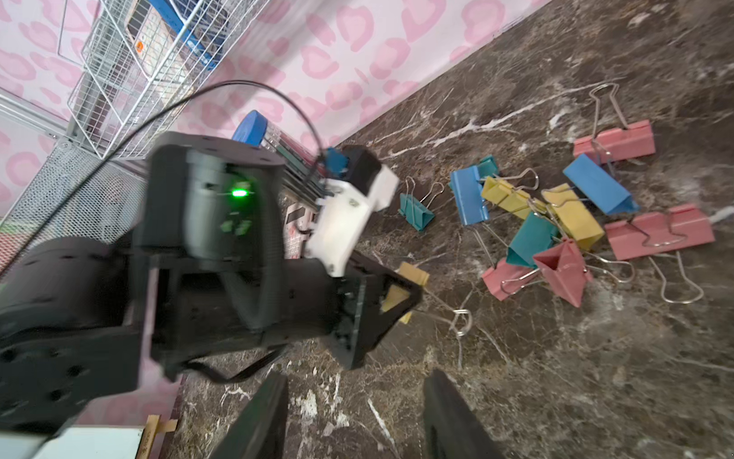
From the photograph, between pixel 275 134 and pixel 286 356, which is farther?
pixel 286 356

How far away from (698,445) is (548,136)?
241mm

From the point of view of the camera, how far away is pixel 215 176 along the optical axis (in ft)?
0.47

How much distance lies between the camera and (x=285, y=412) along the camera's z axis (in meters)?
0.10

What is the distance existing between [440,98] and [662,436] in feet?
1.29

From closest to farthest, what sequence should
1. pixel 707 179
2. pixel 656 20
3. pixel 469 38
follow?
pixel 707 179 < pixel 656 20 < pixel 469 38

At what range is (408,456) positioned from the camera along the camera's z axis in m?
0.29

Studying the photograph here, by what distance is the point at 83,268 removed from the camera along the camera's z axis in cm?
14.7

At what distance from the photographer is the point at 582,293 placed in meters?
0.25

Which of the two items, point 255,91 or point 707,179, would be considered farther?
point 255,91

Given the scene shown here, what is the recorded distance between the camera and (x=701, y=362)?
20.0 centimetres

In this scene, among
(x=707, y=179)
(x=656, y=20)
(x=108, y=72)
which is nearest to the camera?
(x=707, y=179)

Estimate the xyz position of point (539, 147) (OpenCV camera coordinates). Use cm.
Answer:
(17.6, -7.9, 31.8)

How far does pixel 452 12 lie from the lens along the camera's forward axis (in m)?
0.43

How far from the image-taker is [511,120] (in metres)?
0.35

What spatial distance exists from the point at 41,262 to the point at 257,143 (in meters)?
0.21

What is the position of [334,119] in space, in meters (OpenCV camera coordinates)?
(-0.068, -0.208, 0.603)

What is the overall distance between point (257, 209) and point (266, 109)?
506mm

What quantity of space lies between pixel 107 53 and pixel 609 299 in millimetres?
718

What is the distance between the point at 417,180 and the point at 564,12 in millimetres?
244

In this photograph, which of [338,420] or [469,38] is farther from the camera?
[469,38]

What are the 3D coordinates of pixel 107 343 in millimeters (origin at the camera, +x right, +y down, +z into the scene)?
(-119, 48, 133)

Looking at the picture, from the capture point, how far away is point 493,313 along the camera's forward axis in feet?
0.95
